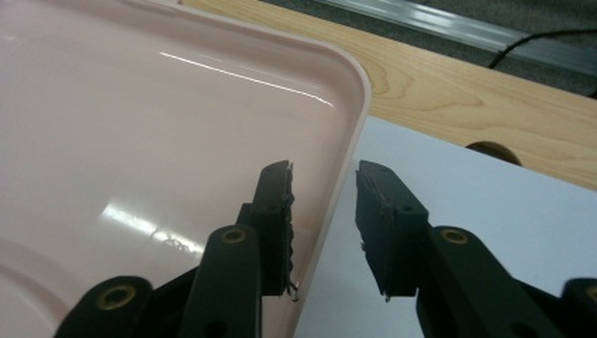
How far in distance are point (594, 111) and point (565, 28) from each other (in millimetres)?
1054

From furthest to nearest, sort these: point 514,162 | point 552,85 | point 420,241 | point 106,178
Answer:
point 552,85, point 514,162, point 106,178, point 420,241

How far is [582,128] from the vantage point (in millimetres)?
227

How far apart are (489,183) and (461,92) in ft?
0.268

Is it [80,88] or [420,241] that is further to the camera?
[80,88]

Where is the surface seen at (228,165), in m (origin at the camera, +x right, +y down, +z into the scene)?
(-0.038, -0.002, 0.167)

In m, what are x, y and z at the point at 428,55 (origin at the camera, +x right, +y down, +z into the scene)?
(0.109, -0.094, 0.253)

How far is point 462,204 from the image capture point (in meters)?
0.200

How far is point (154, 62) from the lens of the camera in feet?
0.597

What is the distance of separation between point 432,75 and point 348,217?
0.461 ft

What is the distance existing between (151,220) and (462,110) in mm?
232

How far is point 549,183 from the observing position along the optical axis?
0.654 feet

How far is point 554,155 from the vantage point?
22.4cm

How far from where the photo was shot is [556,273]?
7.28 inches

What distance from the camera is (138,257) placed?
15.8 centimetres

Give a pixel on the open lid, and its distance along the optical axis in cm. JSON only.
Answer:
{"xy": [176, 127], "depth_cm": 17.5}

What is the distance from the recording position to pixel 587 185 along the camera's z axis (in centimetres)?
21.5

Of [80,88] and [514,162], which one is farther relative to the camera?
[514,162]
